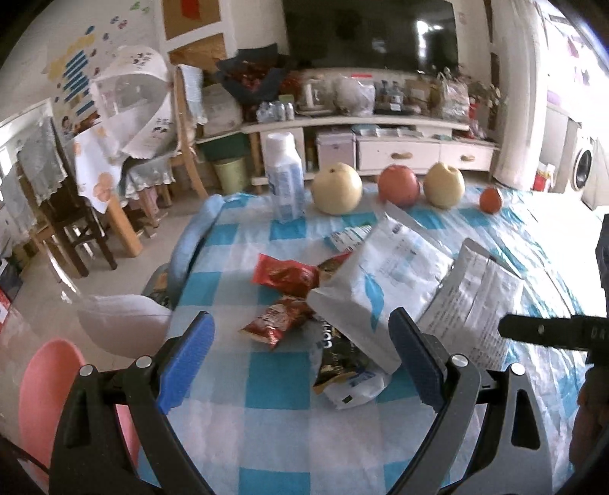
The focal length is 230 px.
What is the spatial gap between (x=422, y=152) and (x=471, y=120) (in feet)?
1.69

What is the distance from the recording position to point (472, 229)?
0.31 metres

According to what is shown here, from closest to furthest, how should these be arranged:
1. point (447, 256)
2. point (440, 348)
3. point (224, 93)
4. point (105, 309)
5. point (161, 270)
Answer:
point (440, 348), point (447, 256), point (105, 309), point (161, 270), point (224, 93)

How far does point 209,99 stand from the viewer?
1155mm

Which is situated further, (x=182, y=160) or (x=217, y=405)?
(x=182, y=160)

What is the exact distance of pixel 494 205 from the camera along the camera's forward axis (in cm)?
32.2

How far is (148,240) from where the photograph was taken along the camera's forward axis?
1.22 meters

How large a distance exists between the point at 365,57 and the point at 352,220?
1423mm

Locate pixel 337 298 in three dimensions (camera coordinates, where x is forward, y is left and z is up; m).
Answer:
(0.179, -0.029, -0.039)

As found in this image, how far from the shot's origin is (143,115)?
35.35 inches

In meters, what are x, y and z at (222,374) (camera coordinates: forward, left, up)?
(0.188, 0.074, -0.118)

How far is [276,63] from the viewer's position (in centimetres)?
104.5

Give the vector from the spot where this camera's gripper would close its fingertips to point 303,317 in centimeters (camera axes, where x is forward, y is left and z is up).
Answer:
(7.3, -0.3, -2.7)

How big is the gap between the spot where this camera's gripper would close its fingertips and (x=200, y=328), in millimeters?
58

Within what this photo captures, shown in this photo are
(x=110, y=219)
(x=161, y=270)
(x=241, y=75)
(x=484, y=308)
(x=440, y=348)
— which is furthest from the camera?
(x=241, y=75)

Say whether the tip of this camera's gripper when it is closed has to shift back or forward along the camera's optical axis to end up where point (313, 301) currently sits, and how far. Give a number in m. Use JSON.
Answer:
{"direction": "forward", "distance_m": 0.057}

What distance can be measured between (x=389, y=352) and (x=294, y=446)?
4.21 inches

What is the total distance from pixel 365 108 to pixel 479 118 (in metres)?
1.05

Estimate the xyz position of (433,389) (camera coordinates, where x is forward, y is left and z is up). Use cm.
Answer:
(6.0, -4.6, -4.9)

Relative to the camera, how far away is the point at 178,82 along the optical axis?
82.9cm

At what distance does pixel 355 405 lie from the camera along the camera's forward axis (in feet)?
0.49

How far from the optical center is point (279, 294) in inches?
10.15

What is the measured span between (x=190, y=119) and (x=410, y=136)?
4.233 ft

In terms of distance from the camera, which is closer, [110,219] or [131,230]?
[110,219]

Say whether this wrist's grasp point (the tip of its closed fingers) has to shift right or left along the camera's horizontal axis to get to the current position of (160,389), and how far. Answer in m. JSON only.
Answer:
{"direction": "left", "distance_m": 0.046}

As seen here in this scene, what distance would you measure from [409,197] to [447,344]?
0.27 metres

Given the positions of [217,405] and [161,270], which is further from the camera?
[161,270]
